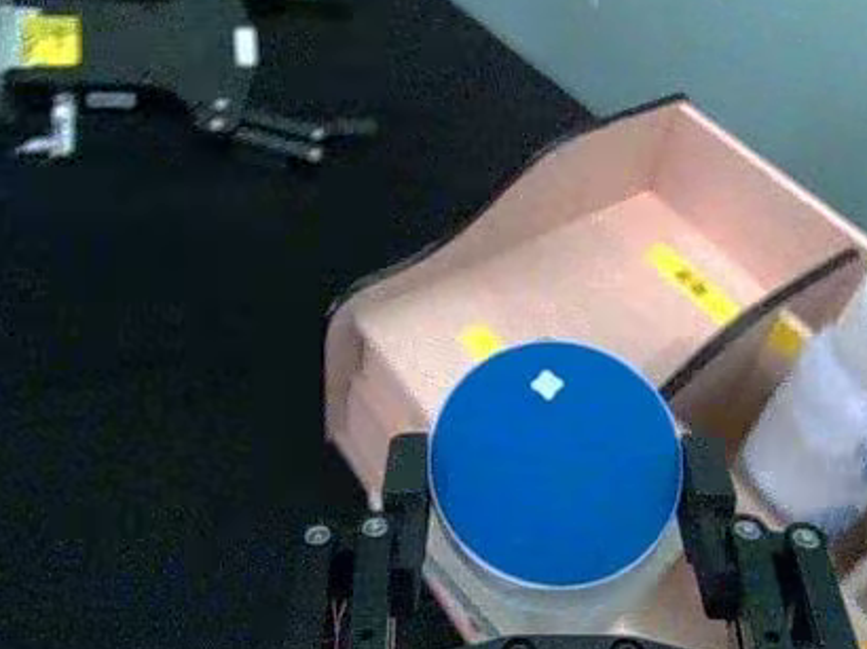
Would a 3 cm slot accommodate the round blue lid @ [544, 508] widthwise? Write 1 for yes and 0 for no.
0
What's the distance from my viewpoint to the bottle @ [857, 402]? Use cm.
Roughly 24.1 cm.
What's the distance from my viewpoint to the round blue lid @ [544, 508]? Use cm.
Somewhere near 15.0 cm.
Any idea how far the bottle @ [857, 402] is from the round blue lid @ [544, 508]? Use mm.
The distance is about 131 mm.
